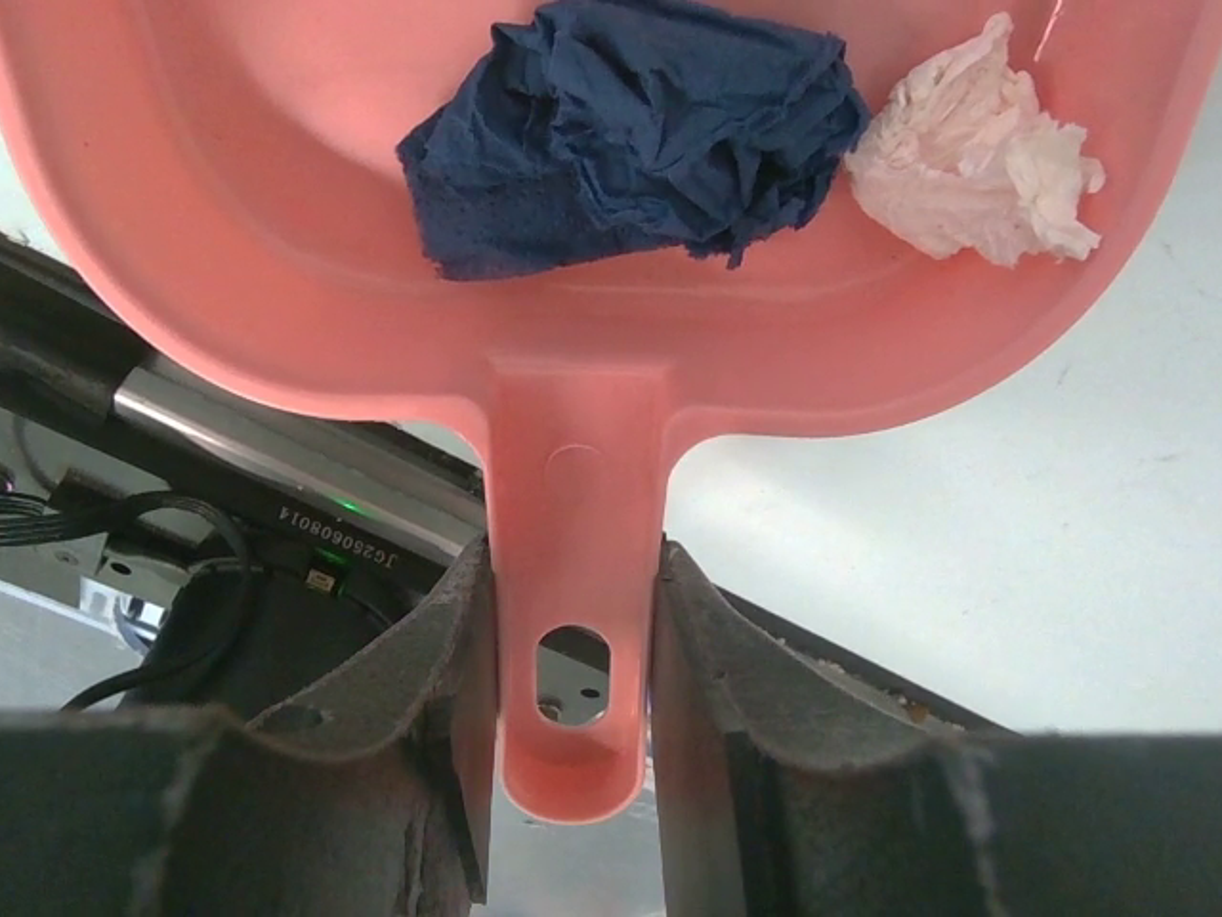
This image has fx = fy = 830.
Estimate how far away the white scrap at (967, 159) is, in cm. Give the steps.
Actual size ≈ 2.9 cm
Edges: (908, 73), (1030, 252)
Size in the image = √((1030 - 908)² + (252 - 73)²) = 217 px
Distance from the camera = focal length · actual size / size in the image = 830 · 2.9 / 217 = 11.1 cm
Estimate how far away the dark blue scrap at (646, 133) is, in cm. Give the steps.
Actual size ≈ 6.4 cm
Edges: (397, 147), (866, 121)
Size in the image = √((866 - 397)² + (147 - 121)²) = 470 px
Distance from the camera = focal length · actual size / size in the image = 830 · 6.4 / 470 = 11.3 cm
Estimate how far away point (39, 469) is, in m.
0.220
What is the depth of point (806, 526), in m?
0.206
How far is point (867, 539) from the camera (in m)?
0.206
